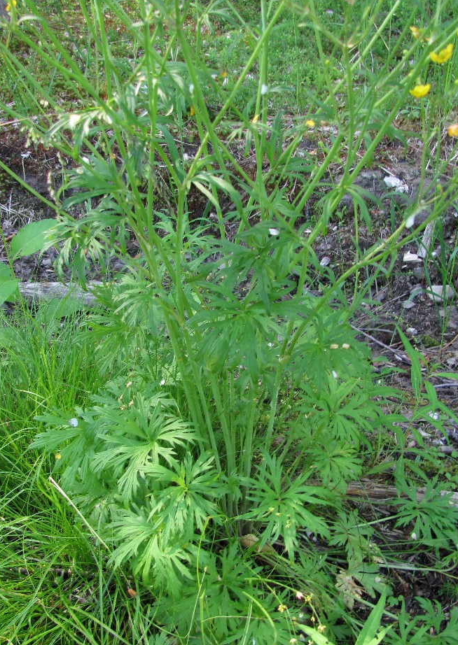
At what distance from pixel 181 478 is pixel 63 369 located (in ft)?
3.05

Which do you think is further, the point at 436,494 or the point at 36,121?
the point at 36,121

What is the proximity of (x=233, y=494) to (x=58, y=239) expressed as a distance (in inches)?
35.6

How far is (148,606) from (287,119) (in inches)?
119

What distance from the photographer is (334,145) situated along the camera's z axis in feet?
3.75

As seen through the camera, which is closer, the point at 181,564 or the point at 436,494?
the point at 181,564

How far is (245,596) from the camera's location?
1541mm

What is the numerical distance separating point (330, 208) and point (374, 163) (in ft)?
7.55

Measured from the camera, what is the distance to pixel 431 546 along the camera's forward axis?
179cm

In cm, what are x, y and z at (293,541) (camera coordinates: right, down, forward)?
(18, 60, 150)

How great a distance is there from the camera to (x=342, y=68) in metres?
3.59

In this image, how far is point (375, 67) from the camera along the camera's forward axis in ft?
12.1

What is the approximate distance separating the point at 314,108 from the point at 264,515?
2868 millimetres

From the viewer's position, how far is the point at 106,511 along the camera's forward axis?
1669 millimetres

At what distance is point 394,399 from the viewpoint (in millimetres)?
2345

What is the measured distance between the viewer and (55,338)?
92.9 inches

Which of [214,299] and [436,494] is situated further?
[436,494]

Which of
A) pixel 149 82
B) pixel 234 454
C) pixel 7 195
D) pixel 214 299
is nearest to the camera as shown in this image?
pixel 149 82

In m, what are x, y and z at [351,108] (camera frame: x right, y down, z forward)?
(0.25, -0.43, 1.10)

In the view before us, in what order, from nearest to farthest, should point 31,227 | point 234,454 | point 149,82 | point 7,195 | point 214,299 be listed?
point 149,82 < point 214,299 < point 234,454 < point 31,227 < point 7,195

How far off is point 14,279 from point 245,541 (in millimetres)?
1609

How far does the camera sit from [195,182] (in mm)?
1202

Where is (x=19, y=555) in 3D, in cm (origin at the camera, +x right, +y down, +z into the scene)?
(-71, 79, 183)
